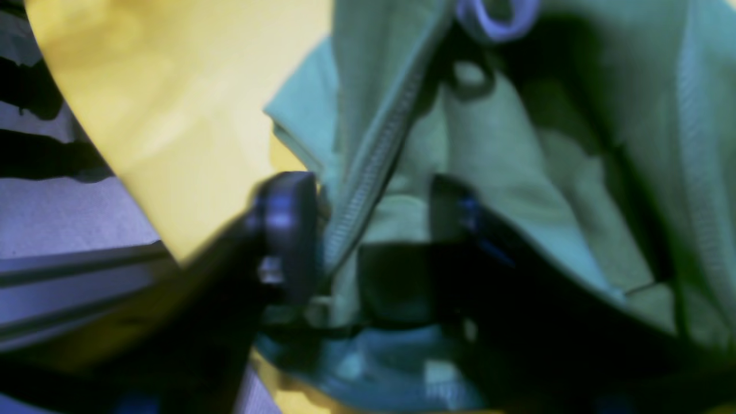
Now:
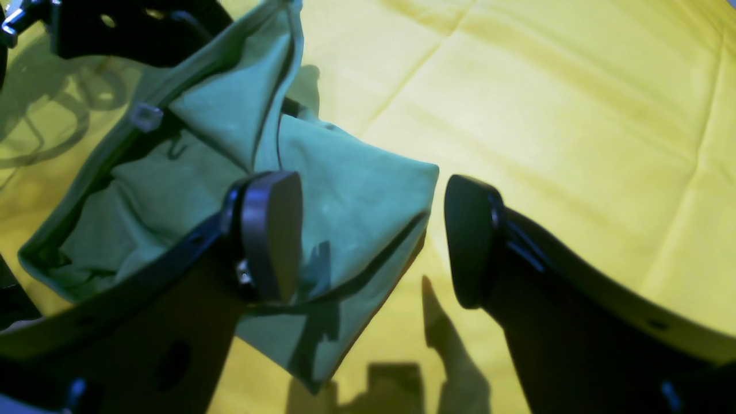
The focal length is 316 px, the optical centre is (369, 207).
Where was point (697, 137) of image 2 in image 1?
out of view
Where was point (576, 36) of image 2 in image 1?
out of view
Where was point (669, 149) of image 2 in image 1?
out of view
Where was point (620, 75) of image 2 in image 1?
out of view
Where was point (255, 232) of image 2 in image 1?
on the gripper
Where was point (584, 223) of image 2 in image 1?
out of view
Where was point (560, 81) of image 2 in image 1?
out of view
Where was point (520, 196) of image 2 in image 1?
out of view
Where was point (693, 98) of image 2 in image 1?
out of view
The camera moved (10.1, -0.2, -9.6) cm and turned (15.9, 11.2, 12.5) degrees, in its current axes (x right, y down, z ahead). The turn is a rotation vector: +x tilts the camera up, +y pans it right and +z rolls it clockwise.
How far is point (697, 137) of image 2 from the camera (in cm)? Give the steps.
Same point in image 1: out of view, so can't triangulate
Depth ≈ 29.1 cm
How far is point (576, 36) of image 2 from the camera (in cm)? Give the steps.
Same point in image 1: out of view, so can't triangulate
Depth ≈ 31.3 cm
